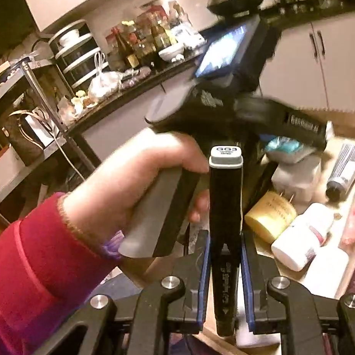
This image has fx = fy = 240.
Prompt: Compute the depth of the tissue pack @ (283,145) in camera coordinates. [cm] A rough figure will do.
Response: 24cm

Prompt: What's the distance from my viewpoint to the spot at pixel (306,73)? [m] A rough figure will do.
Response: 0.95m

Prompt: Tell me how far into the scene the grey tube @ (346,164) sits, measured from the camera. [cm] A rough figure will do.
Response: 21cm

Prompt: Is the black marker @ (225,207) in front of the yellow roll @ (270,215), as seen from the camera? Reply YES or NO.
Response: YES

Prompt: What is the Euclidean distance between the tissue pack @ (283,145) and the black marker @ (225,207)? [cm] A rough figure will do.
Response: 18cm

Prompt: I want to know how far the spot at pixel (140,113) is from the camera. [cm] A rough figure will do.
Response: 93cm

